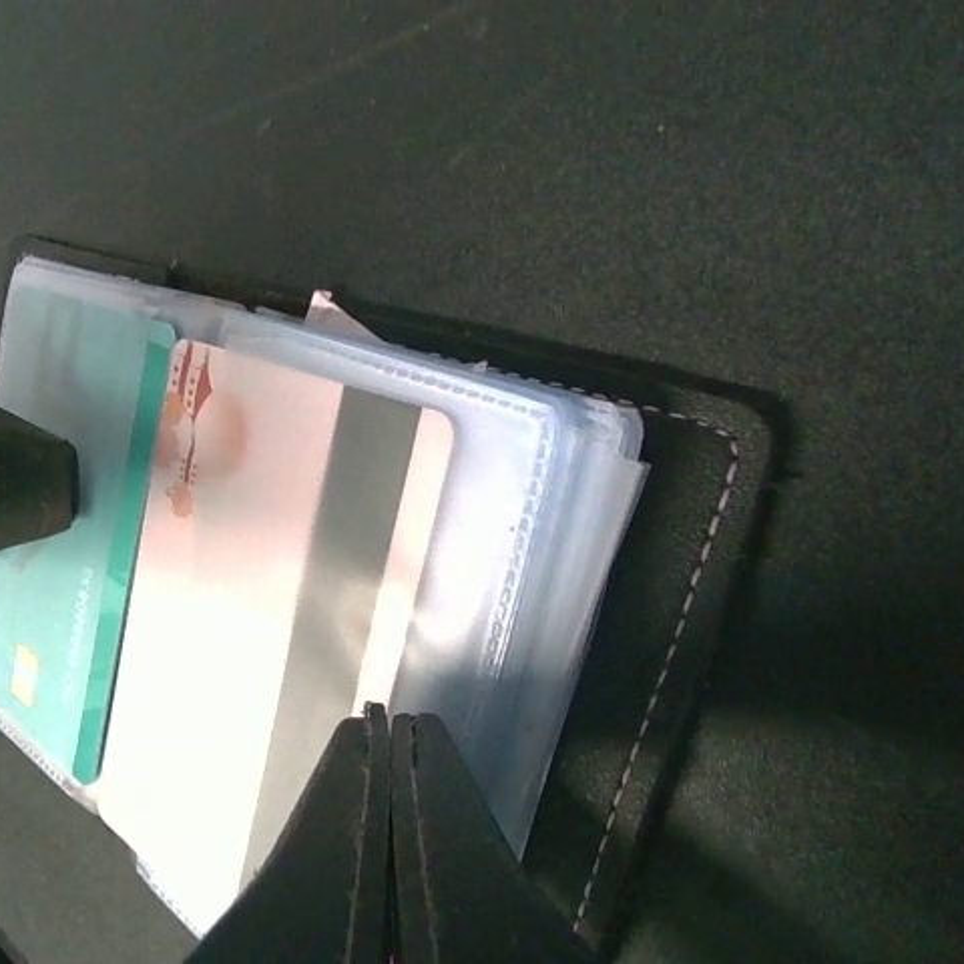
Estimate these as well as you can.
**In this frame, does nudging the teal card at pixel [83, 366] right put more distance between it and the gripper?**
nope

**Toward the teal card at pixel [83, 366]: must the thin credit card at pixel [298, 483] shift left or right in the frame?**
left

